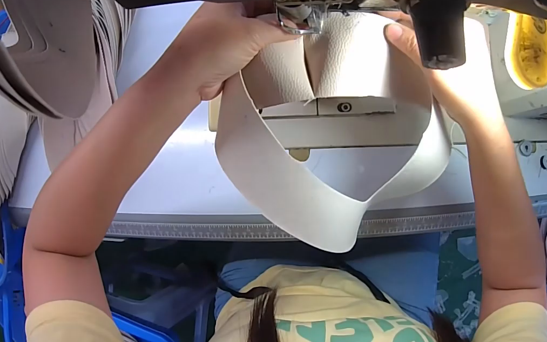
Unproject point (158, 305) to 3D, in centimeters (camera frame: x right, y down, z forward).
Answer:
(-30.2, 34.8, 77.7)

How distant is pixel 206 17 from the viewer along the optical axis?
0.661 feet

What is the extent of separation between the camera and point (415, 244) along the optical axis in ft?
1.748

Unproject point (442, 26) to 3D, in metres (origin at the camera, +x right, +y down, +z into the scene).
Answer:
(0.062, -0.053, 0.102)

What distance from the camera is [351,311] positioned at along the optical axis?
352mm

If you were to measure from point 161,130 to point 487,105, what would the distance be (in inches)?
9.72

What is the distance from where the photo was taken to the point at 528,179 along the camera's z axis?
375 millimetres

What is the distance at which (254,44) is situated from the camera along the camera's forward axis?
0.683 ft

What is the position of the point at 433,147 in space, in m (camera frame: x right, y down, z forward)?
(0.133, -0.019, 0.254)

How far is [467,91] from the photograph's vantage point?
0.687ft

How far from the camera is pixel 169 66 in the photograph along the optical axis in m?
0.202

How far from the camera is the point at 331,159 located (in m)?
0.419

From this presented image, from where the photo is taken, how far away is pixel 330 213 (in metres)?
0.253

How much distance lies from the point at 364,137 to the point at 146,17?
390 millimetres
